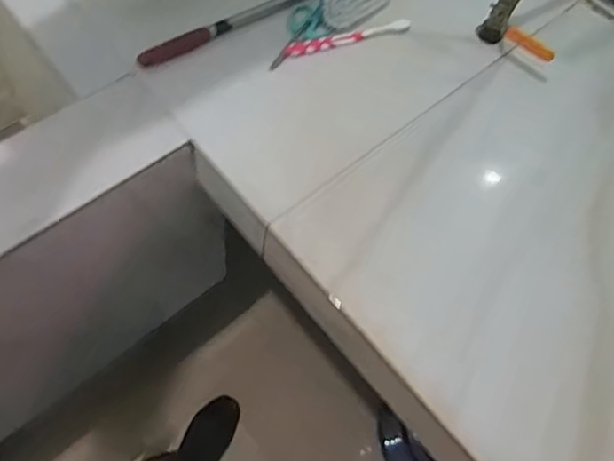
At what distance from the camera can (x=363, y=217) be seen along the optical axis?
2.087 feet

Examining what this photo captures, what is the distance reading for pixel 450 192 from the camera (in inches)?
25.85

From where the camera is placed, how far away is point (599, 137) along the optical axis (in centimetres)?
70.9

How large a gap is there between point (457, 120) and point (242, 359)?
91.4 centimetres

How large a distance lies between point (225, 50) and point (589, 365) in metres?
0.547

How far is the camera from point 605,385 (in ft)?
1.927

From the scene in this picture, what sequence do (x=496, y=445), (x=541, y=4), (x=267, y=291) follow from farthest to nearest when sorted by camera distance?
(x=267, y=291) → (x=541, y=4) → (x=496, y=445)

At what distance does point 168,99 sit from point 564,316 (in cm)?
50.4

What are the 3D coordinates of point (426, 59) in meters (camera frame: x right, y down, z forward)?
(0.159, -0.232, 0.742)

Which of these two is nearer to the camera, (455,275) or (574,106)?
(455,275)

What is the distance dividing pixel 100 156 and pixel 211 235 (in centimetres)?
35.7

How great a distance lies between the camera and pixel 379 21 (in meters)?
0.751

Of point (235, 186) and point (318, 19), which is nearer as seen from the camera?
point (235, 186)

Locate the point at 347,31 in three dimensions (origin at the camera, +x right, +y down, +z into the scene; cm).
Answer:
(5.4, -27.0, 73.3)

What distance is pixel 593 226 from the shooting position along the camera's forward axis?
66.5 centimetres

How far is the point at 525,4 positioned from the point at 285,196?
49.5 cm

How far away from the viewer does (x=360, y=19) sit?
2.425ft

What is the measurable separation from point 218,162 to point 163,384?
35.19 inches

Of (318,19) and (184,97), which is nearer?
(184,97)

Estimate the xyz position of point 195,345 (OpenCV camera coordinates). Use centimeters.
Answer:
(-28.0, 28.3, 138.3)

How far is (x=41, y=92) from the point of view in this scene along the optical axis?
3.485ft

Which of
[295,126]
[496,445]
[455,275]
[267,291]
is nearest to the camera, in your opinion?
[496,445]

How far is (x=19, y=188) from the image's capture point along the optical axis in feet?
1.862
